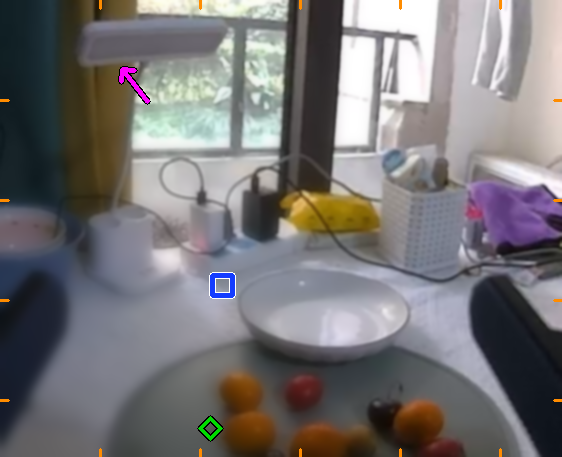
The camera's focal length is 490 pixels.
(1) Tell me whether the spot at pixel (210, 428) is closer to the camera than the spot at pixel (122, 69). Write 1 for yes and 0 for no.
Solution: 1
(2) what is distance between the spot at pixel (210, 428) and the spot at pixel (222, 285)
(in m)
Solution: around 0.254 metres
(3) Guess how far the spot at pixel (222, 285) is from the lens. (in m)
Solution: around 0.595 metres
